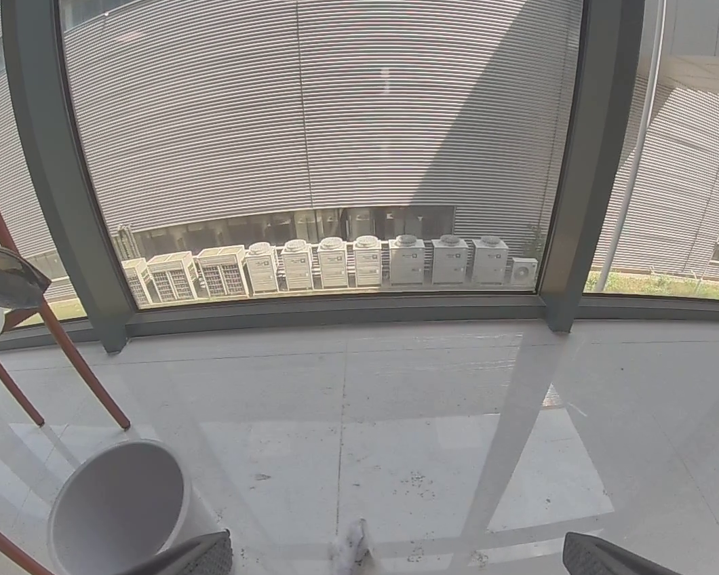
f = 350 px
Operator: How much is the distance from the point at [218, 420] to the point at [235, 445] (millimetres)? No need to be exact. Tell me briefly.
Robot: About 102 millimeters, straight-line.
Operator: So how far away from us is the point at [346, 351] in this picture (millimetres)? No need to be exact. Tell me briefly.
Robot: Roughly 985 millimeters from the viewpoint.
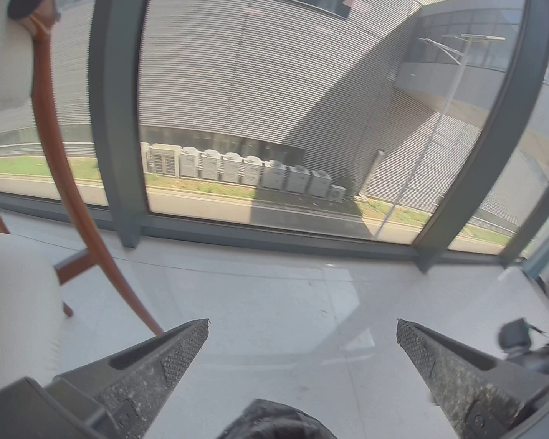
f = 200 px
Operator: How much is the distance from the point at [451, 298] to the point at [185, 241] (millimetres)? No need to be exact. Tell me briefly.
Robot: About 1398 millimeters, straight-line.
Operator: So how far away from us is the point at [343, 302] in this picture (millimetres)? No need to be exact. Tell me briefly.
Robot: Roughly 728 millimeters from the viewpoint.
